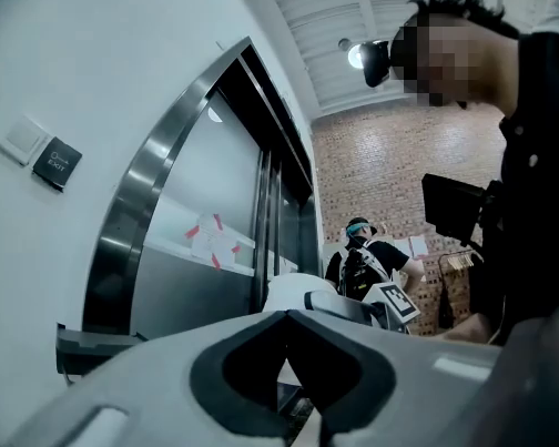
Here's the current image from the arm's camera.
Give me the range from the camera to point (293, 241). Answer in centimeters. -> 196.1 cm.
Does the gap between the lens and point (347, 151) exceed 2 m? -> Yes.
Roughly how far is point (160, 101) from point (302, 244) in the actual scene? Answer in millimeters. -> 1998 mm.
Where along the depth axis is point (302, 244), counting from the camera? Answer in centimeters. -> 217.4 cm.
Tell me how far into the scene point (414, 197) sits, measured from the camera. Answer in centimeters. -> 233.3 cm.
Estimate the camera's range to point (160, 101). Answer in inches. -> 17.4 in.
